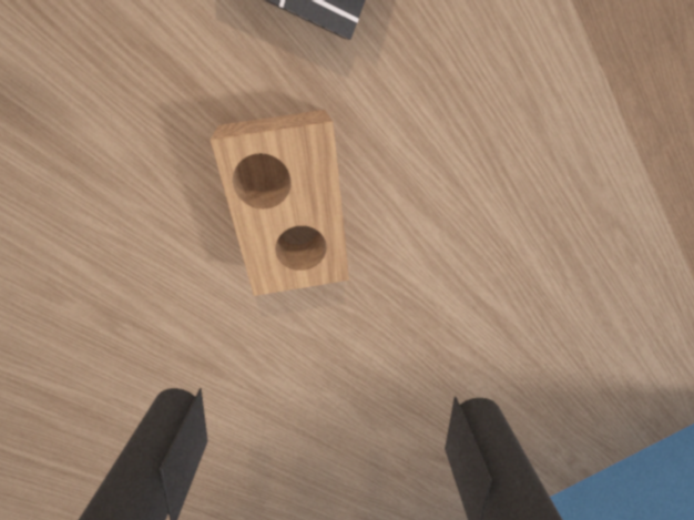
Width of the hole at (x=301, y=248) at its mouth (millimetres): 33
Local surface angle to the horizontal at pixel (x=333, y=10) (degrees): 0
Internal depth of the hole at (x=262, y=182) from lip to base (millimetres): 33
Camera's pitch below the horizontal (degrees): 57
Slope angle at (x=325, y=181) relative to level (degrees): 0
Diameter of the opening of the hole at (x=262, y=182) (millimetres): 33
